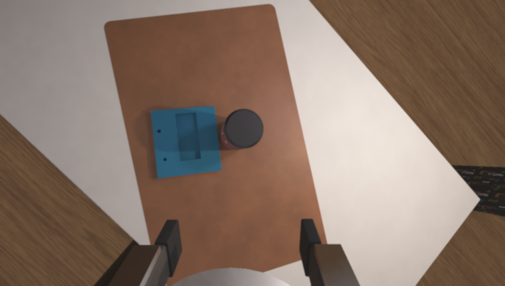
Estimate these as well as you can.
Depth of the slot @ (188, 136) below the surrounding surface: 1 cm
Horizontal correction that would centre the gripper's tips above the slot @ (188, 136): 11 cm
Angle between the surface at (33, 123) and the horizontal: 0°
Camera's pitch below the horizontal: 79°
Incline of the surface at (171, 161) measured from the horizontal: 0°
